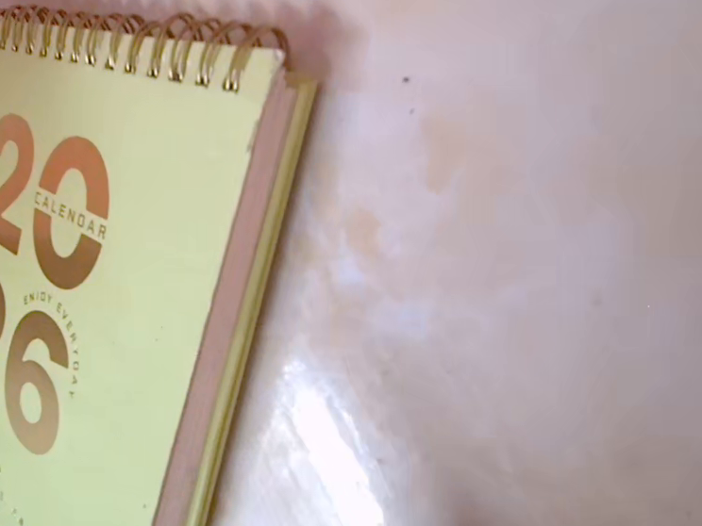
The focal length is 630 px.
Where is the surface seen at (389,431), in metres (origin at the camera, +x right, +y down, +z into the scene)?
(0.006, 0.029, 0.119)

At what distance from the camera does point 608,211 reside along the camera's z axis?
104 millimetres

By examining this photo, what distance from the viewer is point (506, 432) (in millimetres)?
109

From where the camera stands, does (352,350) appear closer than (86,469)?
Yes

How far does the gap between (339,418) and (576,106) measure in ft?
0.201

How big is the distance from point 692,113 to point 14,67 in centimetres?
16.6

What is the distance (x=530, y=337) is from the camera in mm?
108

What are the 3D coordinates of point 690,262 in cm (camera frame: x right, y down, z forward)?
(4.2, 0.1, 9.9)

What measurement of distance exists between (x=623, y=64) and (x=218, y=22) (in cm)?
7.8

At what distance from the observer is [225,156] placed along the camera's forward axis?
12.7cm

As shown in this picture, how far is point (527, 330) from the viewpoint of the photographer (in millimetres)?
108

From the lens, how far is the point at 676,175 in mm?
100

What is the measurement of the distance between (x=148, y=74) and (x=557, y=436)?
106 millimetres

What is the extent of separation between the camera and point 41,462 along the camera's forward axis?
158 millimetres

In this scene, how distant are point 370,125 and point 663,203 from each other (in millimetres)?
47

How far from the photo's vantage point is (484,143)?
114mm

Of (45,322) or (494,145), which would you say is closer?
(494,145)

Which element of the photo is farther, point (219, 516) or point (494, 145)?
point (219, 516)

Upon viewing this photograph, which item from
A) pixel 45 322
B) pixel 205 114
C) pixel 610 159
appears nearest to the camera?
pixel 610 159

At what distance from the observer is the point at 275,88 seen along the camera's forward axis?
0.405 feet

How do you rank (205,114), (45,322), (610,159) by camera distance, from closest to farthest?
(610,159) < (205,114) < (45,322)

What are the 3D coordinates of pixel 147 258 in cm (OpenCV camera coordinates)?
(-4.6, -0.1, 13.8)
